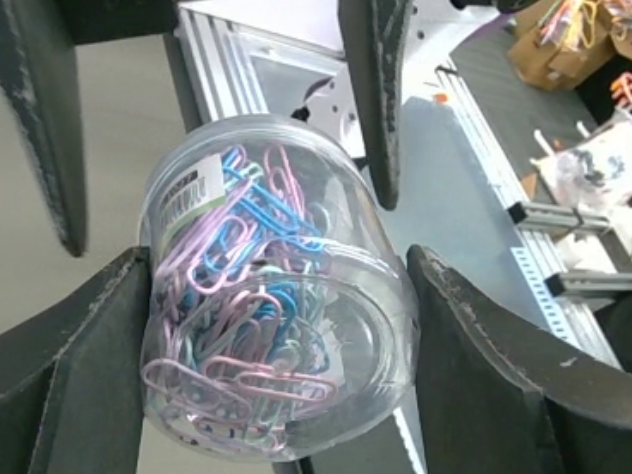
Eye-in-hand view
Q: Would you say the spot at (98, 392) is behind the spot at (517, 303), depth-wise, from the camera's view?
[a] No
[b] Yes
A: [a] No
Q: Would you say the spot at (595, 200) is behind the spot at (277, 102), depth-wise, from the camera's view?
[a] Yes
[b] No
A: [a] Yes
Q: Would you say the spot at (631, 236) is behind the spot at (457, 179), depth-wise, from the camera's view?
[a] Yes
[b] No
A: [a] Yes
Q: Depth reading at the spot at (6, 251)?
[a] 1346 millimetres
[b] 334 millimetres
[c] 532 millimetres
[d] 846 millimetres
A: [c] 532 millimetres
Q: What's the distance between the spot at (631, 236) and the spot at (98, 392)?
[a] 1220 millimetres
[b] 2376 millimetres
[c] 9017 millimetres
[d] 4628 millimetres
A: [a] 1220 millimetres
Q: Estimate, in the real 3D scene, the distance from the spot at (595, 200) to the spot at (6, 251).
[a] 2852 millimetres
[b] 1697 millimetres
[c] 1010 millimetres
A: [a] 2852 millimetres
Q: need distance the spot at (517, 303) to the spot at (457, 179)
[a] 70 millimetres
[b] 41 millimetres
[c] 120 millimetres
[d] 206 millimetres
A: [d] 206 millimetres
